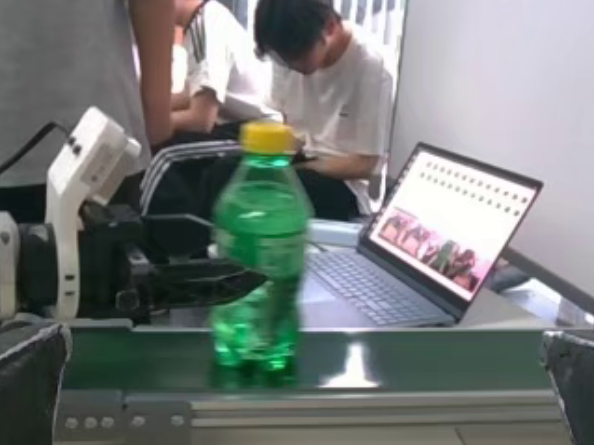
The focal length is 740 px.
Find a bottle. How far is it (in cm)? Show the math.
Pixel: (261, 213)
Opposite edges: (257, 365), (265, 123)
Apparent size = √((265 - 257)² + (365 - 123)²) = 242 px
Real size ≈ 15.5 cm
Depth = focal length · real size / apparent size = 740 · 15.5 / 242 = 47.4 cm
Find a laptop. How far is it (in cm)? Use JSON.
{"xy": [427, 254], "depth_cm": 113.0}
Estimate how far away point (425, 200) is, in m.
1.145
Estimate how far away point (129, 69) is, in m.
1.101
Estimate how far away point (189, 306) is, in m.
0.433
